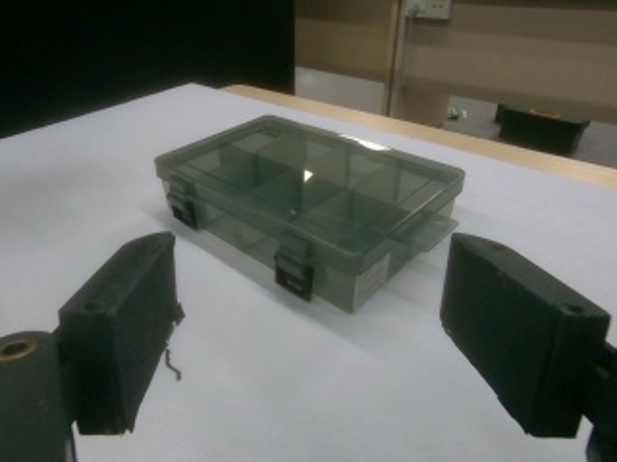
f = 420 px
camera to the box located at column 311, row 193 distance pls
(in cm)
32.2 cm.
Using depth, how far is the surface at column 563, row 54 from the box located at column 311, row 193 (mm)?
1474 mm.
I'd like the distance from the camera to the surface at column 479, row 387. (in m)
0.215 m.
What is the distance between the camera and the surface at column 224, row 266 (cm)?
28.8 cm.
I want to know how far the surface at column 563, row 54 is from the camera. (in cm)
142.3 cm.
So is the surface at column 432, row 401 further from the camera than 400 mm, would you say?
Nope.
